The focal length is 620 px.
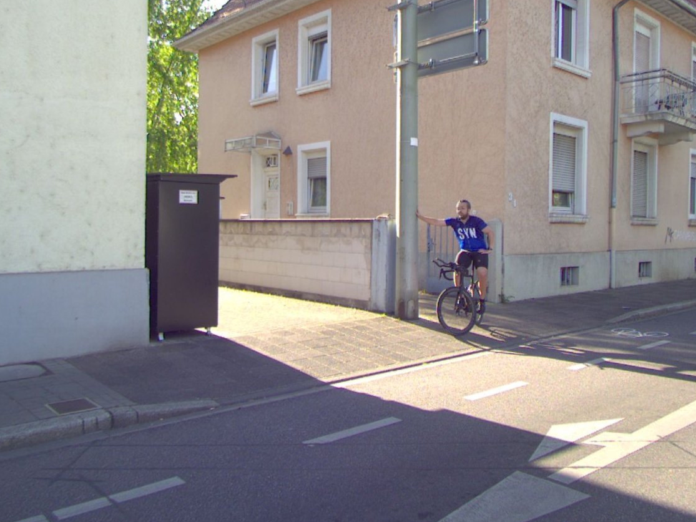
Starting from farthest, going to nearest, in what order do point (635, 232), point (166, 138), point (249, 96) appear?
point (166, 138) → point (249, 96) → point (635, 232)

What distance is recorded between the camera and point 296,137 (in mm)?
16810

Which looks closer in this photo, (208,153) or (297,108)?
(297,108)

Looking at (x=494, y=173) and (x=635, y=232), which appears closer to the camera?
(x=494, y=173)

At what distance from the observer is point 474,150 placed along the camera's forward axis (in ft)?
42.1

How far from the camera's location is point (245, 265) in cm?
1285

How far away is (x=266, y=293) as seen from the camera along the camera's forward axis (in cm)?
1191

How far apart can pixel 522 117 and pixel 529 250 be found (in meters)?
2.58

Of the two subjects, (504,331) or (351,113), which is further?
(351,113)

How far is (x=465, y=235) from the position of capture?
973cm

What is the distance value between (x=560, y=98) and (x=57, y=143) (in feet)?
35.1

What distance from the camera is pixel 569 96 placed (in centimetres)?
1392

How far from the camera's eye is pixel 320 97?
16.0 meters

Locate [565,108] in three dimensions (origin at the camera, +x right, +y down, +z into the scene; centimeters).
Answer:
(474, -322, 1386)

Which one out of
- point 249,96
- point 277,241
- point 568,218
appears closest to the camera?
point 277,241

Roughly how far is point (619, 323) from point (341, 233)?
479 centimetres

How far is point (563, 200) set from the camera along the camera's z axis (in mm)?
14611

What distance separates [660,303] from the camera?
1270 centimetres

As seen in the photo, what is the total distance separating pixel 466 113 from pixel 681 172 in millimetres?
9182

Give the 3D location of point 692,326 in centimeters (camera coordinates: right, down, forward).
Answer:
(541, 98, 1030)

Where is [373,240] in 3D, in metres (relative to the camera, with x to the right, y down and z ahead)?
(0.40, -0.33, 10.15)

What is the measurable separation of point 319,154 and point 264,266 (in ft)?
16.6

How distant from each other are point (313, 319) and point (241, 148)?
10.5m
